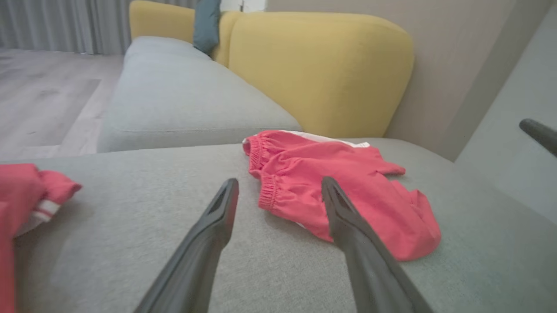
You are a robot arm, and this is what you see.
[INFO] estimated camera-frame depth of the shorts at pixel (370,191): 262 millimetres
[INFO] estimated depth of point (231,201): 93 millimetres
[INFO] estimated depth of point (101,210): 217 millimetres
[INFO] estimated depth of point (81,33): 2450 millimetres
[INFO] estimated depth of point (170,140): 499 millimetres
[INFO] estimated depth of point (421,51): 696 millimetres
